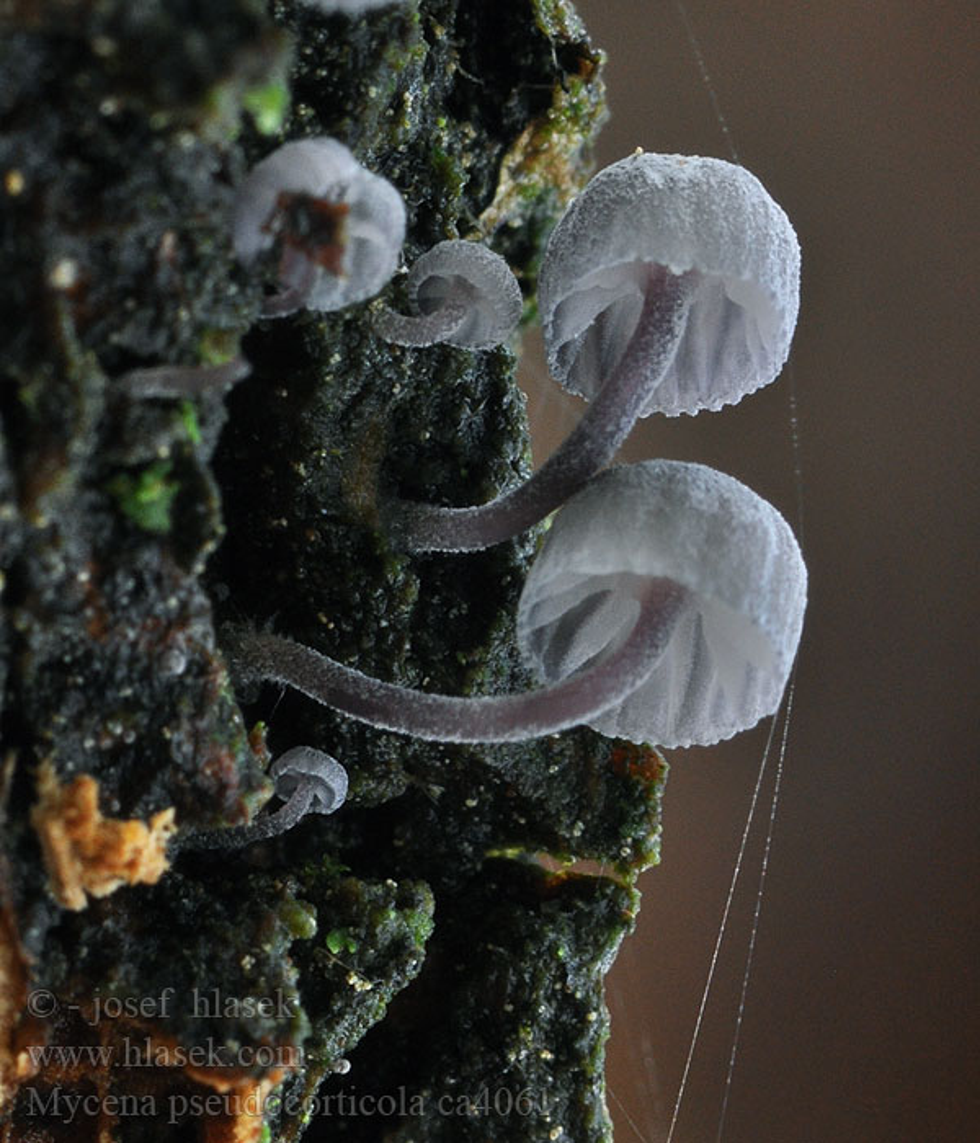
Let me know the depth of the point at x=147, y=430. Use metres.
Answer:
0.036 metres
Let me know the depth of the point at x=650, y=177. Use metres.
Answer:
0.041 metres
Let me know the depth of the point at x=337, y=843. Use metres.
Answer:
0.047 metres
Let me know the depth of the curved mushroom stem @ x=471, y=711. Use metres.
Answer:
0.042 metres
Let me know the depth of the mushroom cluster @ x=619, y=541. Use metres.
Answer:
0.040 metres
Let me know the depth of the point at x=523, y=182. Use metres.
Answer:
0.053 metres
